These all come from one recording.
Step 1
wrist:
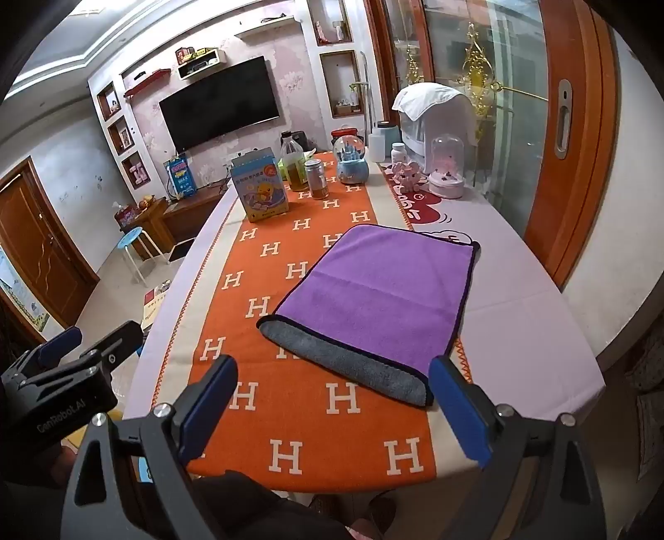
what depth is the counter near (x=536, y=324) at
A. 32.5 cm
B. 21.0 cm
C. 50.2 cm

A. 32.5 cm

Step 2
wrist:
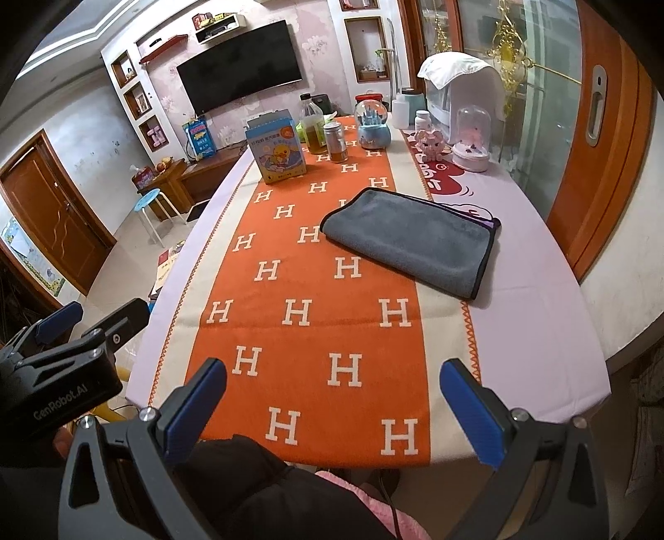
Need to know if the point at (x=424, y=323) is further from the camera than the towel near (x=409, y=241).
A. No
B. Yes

A. No

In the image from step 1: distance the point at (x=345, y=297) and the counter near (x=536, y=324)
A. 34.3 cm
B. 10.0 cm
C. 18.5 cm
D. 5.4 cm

A. 34.3 cm

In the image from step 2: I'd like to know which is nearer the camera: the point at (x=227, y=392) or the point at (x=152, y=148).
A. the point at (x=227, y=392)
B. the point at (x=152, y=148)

A. the point at (x=227, y=392)

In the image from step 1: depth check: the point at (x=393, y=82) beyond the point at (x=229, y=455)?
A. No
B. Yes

B. Yes

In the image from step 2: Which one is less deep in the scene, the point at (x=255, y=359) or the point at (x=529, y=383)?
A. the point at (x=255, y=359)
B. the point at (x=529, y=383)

B. the point at (x=529, y=383)

